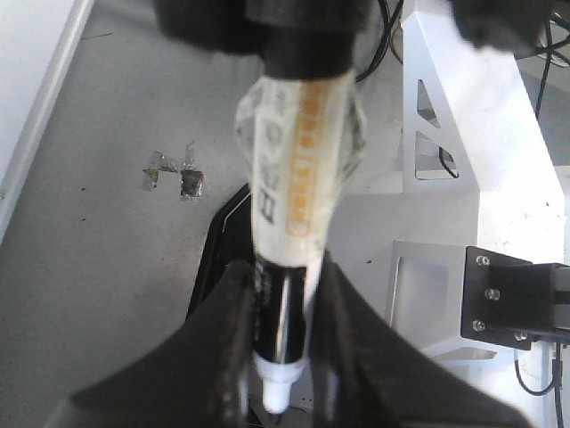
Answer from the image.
Q1. Checking: how far is point (340, 184) from my camera right now?
A1. 90 millimetres

Q2. Checking: how far is point (134, 316) from my camera right now?
A2. 970 millimetres

Q3. Checking: how far is point (238, 370) from my camera right now?
A3. 76 millimetres

Q4. Checking: how far is point (364, 284) from my camera right now?
A4. 602 millimetres

